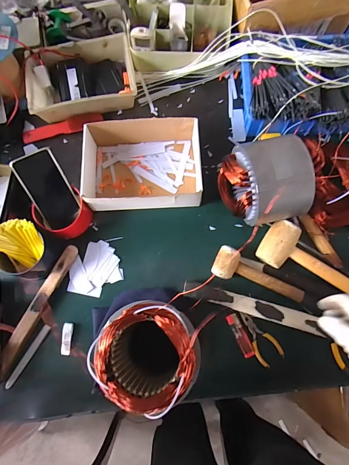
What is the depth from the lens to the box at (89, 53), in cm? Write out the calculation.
Edge pixels: (25, 88), (134, 68)
Real size across the view ≈ 26.2 cm
Apparent size = √((134 - 25)² + (88 - 68)²) = 111 px
Focal length ≈ 290 px
Depth = focal length × real size / apparent size = 290 × 26.2 / 111 = 68.5 cm
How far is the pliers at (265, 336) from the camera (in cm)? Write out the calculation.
Edge pixels: (239, 313), (284, 356)
Real size across the view ≈ 12.3 cm
Apparent size = √((284 - 239)² + (356 - 313)²) = 62 px
Depth = focal length × real size / apparent size = 290 × 12.3 / 62 = 57.5 cm
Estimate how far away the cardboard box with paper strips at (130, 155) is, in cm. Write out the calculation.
Edge pixels: (81, 164), (201, 164)
Real size across the view ≈ 25.9 cm
Apparent size = 201 - 81 = 120 px
Depth = focal length × real size / apparent size = 290 × 25.9 / 120 = 62.6 cm
